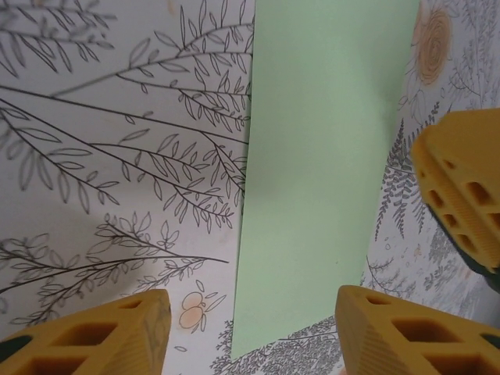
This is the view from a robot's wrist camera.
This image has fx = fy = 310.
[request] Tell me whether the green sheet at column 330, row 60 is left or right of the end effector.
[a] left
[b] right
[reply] [b] right
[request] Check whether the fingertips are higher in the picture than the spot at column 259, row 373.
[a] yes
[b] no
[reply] [a] yes
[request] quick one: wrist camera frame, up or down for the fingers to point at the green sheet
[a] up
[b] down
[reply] [a] up
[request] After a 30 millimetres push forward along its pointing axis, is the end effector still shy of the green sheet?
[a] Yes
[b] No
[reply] [a] Yes
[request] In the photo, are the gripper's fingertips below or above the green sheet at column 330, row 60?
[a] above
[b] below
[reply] [b] below
